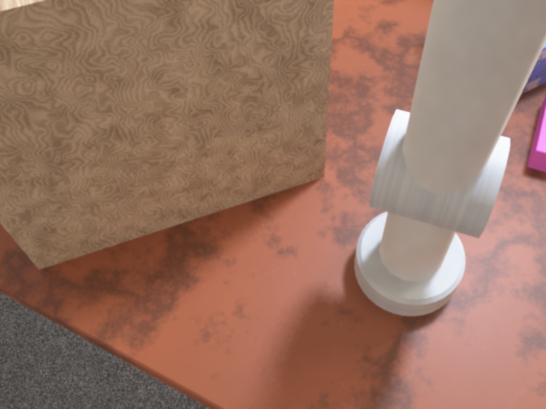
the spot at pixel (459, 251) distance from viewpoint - 57.8 cm
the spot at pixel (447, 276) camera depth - 56.5 cm
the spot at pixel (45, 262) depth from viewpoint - 61.9 cm
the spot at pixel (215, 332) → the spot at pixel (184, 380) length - 5.2 cm
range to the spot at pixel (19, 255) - 63.6 cm
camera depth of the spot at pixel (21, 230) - 56.5 cm
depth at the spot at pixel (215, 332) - 58.4 cm
